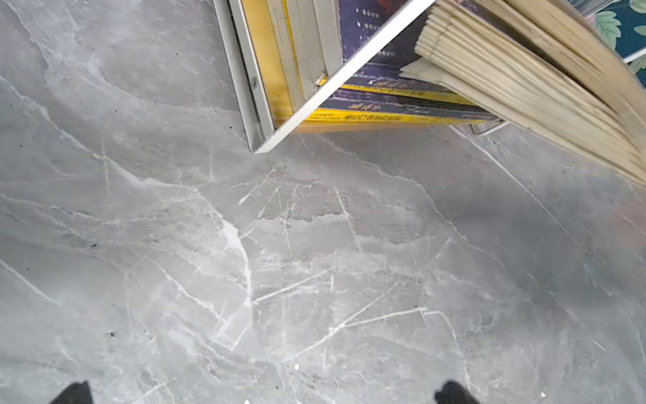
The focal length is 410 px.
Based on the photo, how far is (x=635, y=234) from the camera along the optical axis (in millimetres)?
622

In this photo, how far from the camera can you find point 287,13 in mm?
279

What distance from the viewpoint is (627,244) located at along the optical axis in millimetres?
595

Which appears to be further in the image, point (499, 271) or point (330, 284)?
point (499, 271)

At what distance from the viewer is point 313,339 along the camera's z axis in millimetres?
278

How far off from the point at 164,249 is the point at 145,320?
38 mm

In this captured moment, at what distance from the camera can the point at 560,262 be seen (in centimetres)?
48.9

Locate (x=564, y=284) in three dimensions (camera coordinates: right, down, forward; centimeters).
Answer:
(25.1, 8.0, 48.0)

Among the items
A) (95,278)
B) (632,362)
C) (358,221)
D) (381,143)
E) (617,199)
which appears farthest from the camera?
(617,199)

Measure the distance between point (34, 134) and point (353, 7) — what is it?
199 mm

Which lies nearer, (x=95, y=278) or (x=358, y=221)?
(x=95, y=278)

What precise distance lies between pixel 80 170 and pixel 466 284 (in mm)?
324

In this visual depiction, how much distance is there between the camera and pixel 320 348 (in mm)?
279

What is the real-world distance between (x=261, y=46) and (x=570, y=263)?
0.42 metres

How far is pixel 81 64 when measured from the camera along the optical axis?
23.5 cm

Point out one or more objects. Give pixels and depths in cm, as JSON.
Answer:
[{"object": "navy book", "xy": [548, 82], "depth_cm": 22.1}]

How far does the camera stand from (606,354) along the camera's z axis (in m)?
0.48

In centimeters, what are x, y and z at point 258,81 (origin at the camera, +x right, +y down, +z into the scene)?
(-4.6, -7.7, 27.1)
